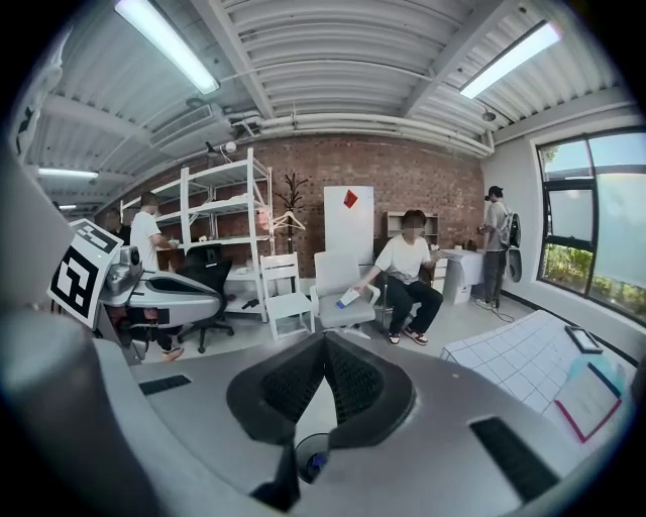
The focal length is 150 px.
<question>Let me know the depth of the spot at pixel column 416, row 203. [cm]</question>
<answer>Approx. 205.7 cm</answer>
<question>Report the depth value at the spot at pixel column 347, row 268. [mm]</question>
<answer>Approx. 1528 mm</answer>
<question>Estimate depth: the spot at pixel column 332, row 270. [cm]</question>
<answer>Approx. 151.1 cm</answer>
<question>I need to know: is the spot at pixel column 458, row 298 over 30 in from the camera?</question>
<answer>Yep</answer>
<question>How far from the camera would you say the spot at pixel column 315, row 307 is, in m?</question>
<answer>Approx. 1.230 m</answer>
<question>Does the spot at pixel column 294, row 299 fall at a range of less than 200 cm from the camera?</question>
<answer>Yep</answer>
